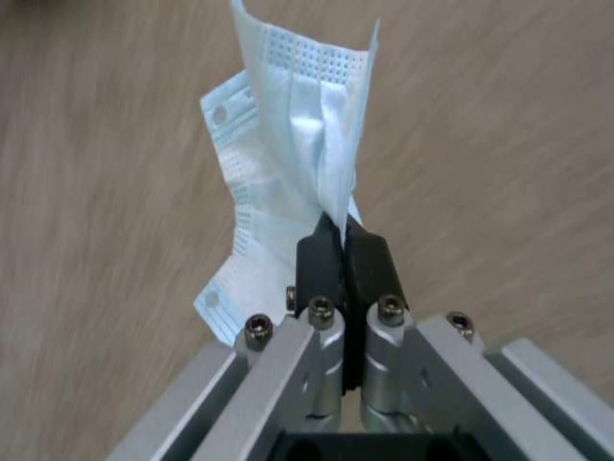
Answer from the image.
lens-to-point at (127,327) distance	8.0 inches
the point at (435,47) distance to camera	8.3 inches
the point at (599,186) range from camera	6.8 inches
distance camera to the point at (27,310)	8.7 inches
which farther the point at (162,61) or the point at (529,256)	The point at (162,61)
